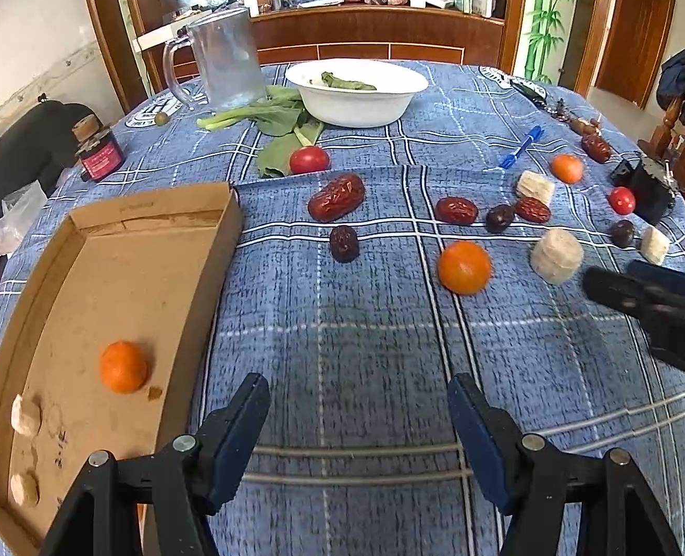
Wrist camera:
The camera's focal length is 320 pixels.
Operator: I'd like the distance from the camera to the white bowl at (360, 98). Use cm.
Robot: 26.6 centimetres
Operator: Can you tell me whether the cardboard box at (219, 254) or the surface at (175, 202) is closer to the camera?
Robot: The cardboard box at (219, 254)
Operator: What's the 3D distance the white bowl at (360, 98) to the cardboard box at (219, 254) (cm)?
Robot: 19.4 centimetres
